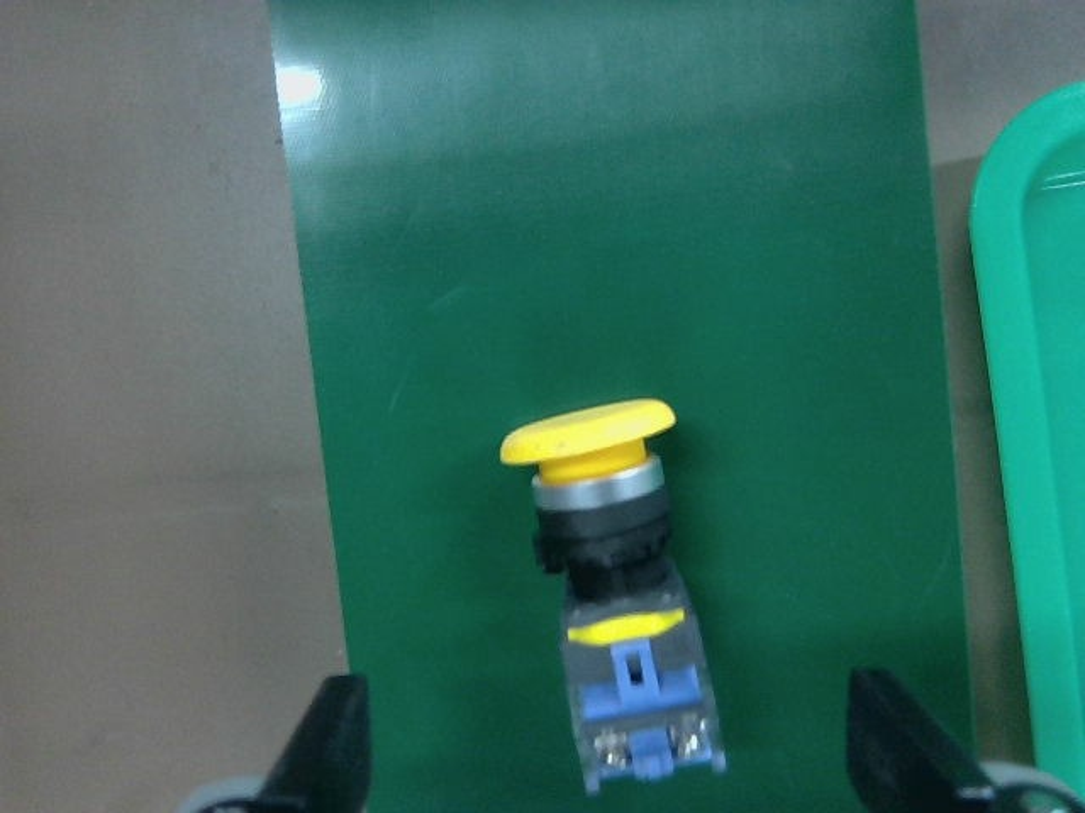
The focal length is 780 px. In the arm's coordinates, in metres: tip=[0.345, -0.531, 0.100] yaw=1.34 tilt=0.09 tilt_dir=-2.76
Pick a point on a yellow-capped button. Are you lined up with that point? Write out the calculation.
Yellow-capped button: at (585, 444)
Where the gripper would land: (605, 687)
Offset right in the picture ≈ -0.004 m
Offset up in the picture ≈ 0.051 m
Picture right, in the arm's axes = (cos(yaw), sin(yaw)) = (cos(1.34), sin(1.34)) = (0.229, 0.973)
Picture up, in the arm's axes = (-sin(yaw), cos(yaw)) = (-0.973, 0.229)
Move = offset right * picture right + offset up * picture up = -0.004 * (0.229, 0.973) + 0.051 * (-0.973, 0.229) = (-0.051, 0.008) m
Target = tip + move = (0.345, -0.531) + (-0.051, 0.008) = (0.294, -0.523) m
Length of the move = sqrt((-0.051)^2 + 0.008^2) = 0.052 m
Lined up (within 0.02 m)? 0.052 >= 0.02, so no
